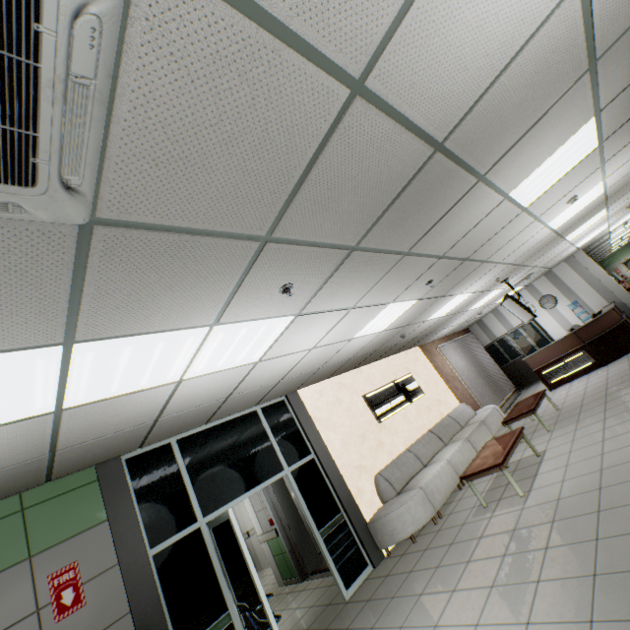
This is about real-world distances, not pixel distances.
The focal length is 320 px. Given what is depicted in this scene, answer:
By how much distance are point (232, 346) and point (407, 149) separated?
2.37 meters

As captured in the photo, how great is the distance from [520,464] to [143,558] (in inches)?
246

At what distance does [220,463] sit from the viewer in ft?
16.5

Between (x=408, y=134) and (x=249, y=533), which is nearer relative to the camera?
(x=408, y=134)

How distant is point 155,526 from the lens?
13.5 feet

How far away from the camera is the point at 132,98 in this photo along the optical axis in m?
1.13

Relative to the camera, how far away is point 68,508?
3.75 metres

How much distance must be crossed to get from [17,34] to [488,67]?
222 centimetres

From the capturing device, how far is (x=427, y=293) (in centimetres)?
558

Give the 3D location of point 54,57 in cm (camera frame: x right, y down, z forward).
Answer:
(-75, -74, 91)

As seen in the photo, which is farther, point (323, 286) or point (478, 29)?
point (323, 286)

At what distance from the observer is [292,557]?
22.6ft

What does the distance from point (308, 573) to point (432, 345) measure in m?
7.90

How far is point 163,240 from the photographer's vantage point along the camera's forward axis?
67.4 inches

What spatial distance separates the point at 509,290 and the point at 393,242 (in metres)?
10.00

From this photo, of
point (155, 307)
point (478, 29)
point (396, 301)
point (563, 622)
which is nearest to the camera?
point (478, 29)

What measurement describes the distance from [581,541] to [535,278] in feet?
36.2

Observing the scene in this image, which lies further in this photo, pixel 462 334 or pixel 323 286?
pixel 462 334

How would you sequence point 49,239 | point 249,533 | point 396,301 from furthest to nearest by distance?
point 249,533
point 396,301
point 49,239

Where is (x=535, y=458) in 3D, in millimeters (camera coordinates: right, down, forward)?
(4000, 2604, 5727)

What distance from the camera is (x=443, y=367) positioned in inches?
431

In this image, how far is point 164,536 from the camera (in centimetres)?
410

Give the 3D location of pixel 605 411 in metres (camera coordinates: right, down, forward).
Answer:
(5.39, 1.80, 5.83)
